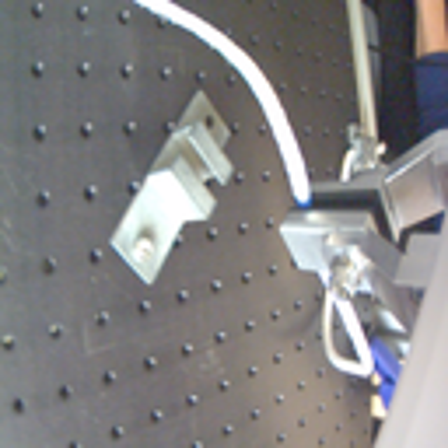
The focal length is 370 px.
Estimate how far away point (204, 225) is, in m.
0.229
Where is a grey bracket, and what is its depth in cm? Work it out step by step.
Location: (173, 194)
Edge pixels: (151, 174), (211, 210)
Size in the image = √((211 - 151)² + (210 - 174)²) = 70 px
Actual size ≈ 3.6 cm
Depth = focal length · actual size / size in the image = 370 · 3.6 / 70 = 19.0 cm
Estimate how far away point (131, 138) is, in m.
0.200
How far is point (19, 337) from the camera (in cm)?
16.2
